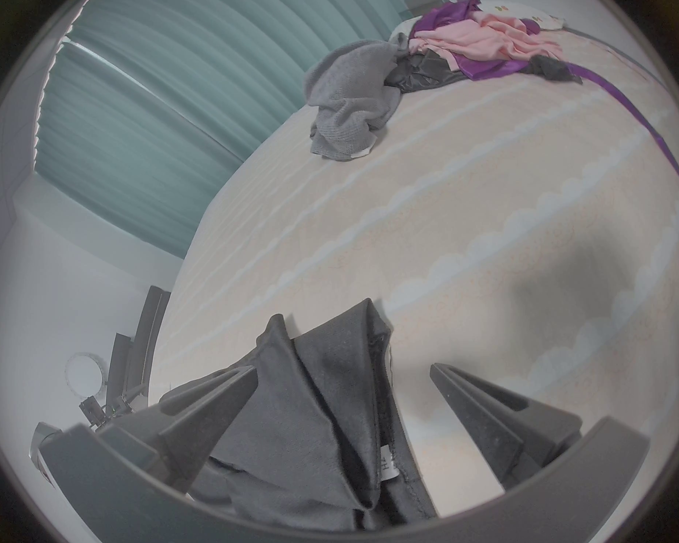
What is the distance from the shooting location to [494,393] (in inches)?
1.99

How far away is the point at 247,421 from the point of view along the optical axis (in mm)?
148

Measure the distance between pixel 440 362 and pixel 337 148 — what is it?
0.256m

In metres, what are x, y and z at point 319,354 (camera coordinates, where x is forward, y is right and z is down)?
(0.126, -0.014, 0.058)

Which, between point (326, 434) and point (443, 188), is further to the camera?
point (443, 188)

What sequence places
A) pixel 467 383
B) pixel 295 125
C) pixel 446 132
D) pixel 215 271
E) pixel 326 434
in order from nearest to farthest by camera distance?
pixel 467 383 < pixel 326 434 < pixel 446 132 < pixel 215 271 < pixel 295 125

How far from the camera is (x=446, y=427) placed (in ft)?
0.239

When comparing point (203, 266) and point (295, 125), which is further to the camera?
point (295, 125)

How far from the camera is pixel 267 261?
0.802 feet

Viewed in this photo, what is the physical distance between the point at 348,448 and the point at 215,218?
2.853 ft

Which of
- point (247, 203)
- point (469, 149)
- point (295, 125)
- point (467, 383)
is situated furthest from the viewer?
point (295, 125)

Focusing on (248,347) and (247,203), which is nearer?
(248,347)

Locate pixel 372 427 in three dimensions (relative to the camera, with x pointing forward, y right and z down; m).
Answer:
(0.090, 0.019, 0.090)

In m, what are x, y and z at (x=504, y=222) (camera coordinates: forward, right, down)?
(0.096, 0.105, -0.032)

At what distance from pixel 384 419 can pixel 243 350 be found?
179 millimetres

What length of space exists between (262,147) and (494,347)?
110.2 centimetres

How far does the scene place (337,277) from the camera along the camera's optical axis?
0.160 metres

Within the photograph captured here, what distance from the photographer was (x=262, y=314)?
0.668 feet

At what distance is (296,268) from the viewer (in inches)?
7.82

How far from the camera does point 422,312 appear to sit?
0.108 m

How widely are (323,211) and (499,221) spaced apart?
6.77 inches

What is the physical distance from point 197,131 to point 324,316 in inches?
68.43

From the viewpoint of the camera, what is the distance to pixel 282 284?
20.2cm
